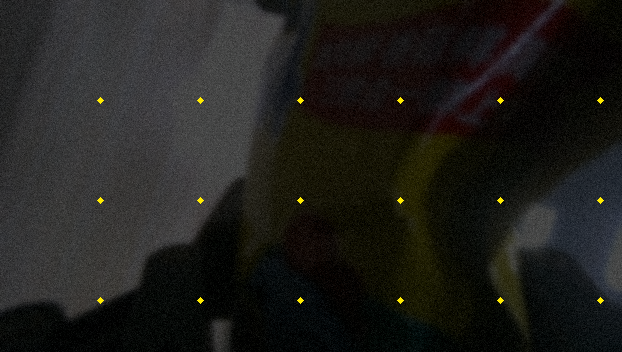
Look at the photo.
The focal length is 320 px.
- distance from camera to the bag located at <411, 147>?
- Somewhere near 52 mm.
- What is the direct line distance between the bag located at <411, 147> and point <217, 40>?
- About 214 mm, straight-line.
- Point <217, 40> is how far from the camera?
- Close to 226 mm.
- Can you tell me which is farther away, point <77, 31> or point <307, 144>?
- Looks like point <77, 31>.
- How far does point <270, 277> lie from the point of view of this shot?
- 65 mm, roughly.
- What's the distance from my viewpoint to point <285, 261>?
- About 62 mm from the camera.
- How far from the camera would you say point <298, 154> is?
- I'd estimate 62 mm.
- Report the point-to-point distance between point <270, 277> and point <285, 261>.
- That's roughly 6 mm.
